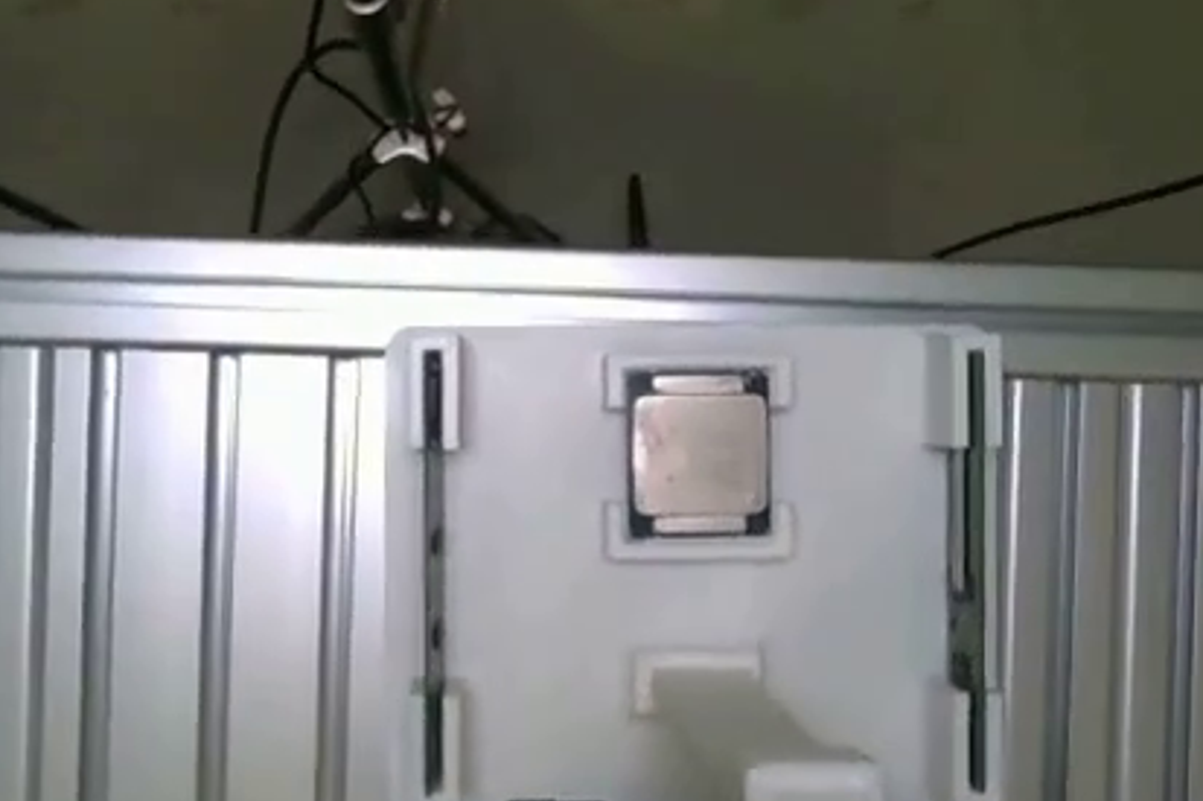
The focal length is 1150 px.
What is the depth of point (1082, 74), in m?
1.241
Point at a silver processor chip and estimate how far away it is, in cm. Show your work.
Position in the image: (700, 423)
Opposite edges: (697, 375), (701, 535)
Size in pixels = √((701 - 697)² + (535 - 375)²) = 160 px
True size ≈ 5.0 cm
Depth = focal length × true size / size in pixels = 1150 × 5.0 / 160 = 35.9 cm
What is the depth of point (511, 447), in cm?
37.0
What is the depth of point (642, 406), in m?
0.357
